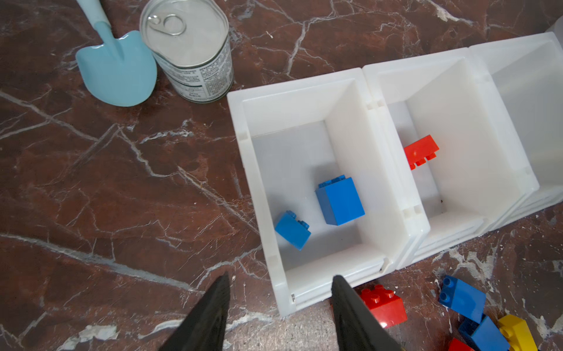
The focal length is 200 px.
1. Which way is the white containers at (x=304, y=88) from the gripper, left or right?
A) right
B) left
A) right
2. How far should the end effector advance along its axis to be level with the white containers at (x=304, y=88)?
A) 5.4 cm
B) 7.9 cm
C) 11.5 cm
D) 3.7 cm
C) 11.5 cm
